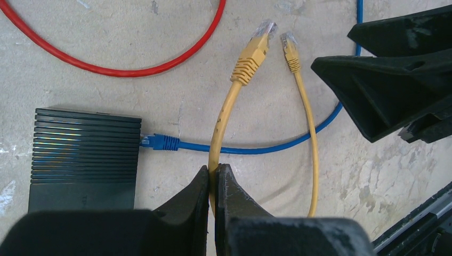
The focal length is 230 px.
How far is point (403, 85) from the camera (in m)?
0.147
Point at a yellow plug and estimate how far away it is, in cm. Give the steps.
Location: (251, 57)
Opposite edges: (246, 47), (264, 59)
Size in the image = sqrt((264 - 246)**2 + (59 - 47)**2) = 22 px
Real size ~ 1.3 cm
Distance from the camera = focal length * real size / size in the image = 230 * 1.3 / 22 = 13.6 cm
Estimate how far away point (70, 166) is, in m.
0.157
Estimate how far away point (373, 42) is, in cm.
20.3
